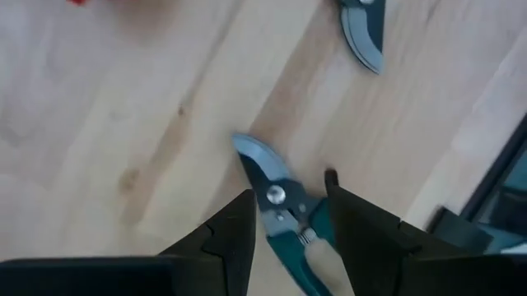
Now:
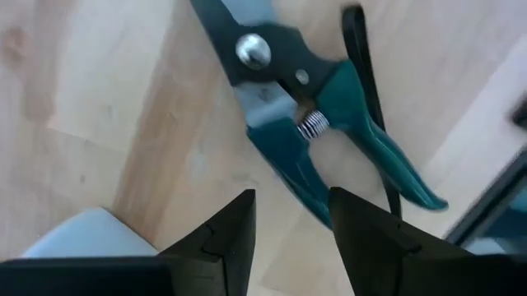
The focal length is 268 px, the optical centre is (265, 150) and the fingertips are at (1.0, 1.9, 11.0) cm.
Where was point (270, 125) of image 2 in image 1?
[281, 235]
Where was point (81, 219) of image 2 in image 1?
out of view
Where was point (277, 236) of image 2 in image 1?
out of view
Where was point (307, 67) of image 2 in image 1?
[305, 202]
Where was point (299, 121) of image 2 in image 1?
[299, 233]
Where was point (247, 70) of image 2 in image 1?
[271, 204]
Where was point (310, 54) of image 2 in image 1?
[307, 195]
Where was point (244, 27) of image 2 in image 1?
[272, 181]
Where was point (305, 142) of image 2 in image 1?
[301, 246]
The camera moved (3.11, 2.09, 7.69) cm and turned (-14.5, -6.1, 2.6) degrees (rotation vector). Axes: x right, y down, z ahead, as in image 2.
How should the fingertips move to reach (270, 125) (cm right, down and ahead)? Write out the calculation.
Same point in image 1: (281, 235)
Lens distortion: small
Without the rotation = (281, 235) rotated by (14.5, 6.1, -2.6) degrees = (311, 164)
Disparity in x = 311 - 270 = 41 px
Pixels from centre = 311 - 265 = 46 px
Depth = (focal length × move right - pixels from centre × move ahead) / disparity = (268 × 3.11 - 46 × 7.69) / 41 = (833.48 - 353.74) / 41 = 479.74 / 41 = 11.7 cm
Right of the camera = (x - centre x) × depth / focal length = (270 - 265) × 11.7 / 268 = 0.2 cm
Down from the camera = (y - centre y) × depth / focal length = (125 - 150) × 11.7 / 268 = -1.1 cm
Offset = (right, down, depth) - fingertips = (0.2, -1.1, 11.7) - (1.0, 1.9, 11.0) = (-0.8, -3.0, 0.7) cm
Between the fingers? no
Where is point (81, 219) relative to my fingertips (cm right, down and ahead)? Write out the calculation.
Same point in image 1: out of view, so can't triangulate
Depth ≈ 13.1 cm
Right of the camera = (x - centre x) × depth / focal length = (81 - 265) × 13.1 / 268 = -9.0 cm
Down from the camera = (y - centre y) × depth / focal length = (219 - 150) × 13.1 / 268 = 3.4 cm
Offset = (right, down, depth) - fingertips = (-9.0, 3.4, 13.1) - (1.0, 1.9, 11.0) = (-10.0, 1.5, 2.1) cm
Between the fingers? no
